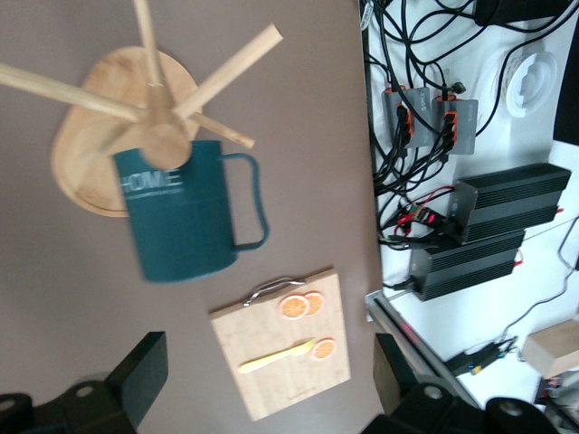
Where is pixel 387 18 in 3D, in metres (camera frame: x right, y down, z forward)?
(0.131, -0.278, 0.478)

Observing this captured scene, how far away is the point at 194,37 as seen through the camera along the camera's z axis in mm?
411

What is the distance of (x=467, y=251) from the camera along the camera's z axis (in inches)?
27.14

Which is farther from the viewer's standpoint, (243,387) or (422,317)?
(422,317)

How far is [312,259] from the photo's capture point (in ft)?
2.066

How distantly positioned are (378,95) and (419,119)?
0.253 feet

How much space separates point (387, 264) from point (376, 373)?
1.915ft

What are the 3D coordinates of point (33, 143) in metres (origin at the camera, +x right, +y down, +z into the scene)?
(-0.302, -0.091, 0.406)

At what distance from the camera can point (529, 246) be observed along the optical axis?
2.834 feet

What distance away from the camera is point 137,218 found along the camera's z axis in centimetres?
24.8

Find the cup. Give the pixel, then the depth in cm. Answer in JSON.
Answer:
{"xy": [181, 222], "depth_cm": 24.3}

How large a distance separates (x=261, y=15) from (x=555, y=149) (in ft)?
2.164

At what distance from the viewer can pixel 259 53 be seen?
195 mm

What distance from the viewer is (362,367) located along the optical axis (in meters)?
0.835

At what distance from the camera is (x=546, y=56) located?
58.0 centimetres

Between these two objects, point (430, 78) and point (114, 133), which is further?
point (430, 78)

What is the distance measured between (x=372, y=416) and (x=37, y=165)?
3.181 ft

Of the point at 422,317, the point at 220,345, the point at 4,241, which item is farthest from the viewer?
the point at 422,317
